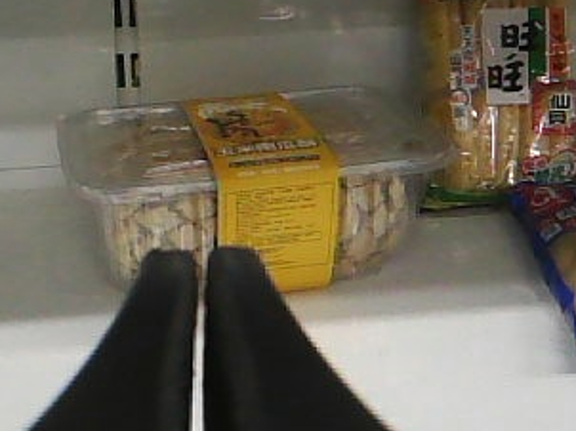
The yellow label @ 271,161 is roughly 73 mm across.
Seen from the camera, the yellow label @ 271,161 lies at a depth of 555 mm.
